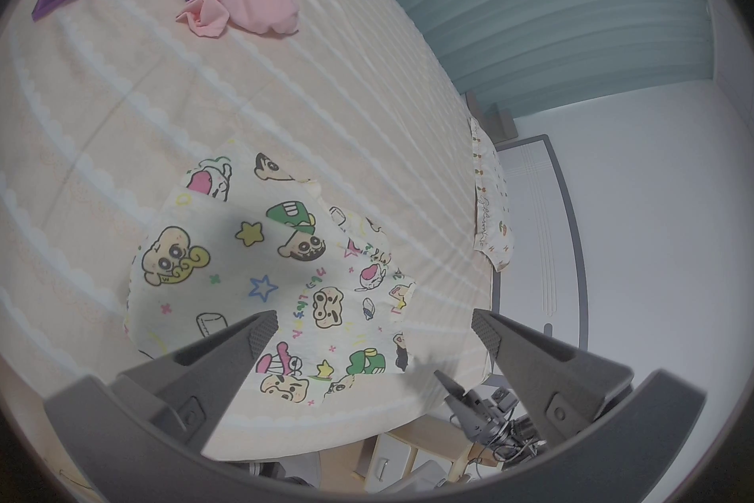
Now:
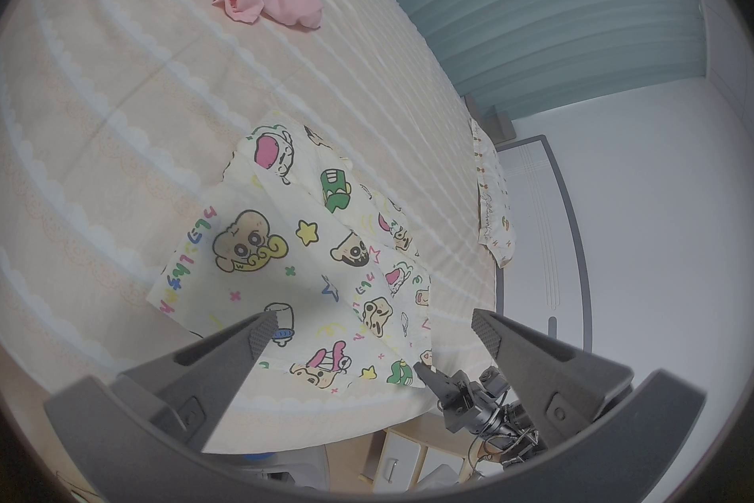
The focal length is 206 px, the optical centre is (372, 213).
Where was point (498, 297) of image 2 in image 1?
[494, 302]
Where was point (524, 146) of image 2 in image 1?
[525, 146]
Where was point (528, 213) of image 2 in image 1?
[528, 216]
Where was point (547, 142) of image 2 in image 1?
[549, 142]
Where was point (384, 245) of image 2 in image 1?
[355, 267]
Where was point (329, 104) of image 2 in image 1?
[302, 119]
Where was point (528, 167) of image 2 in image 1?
[529, 168]
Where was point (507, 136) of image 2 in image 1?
[509, 135]
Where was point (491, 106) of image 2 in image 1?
[493, 104]
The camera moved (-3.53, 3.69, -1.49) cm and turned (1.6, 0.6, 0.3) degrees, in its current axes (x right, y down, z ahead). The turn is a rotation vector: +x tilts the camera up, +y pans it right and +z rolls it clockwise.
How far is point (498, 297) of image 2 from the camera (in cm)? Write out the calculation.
Same point in image 1: (494, 302)
Lens distortion: too large to triangulate
Depth by eye ≈ 89.1 cm
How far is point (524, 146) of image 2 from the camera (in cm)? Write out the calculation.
Same point in image 1: (525, 146)
Lens distortion: too large to triangulate
Depth by eye ≈ 123.5 cm
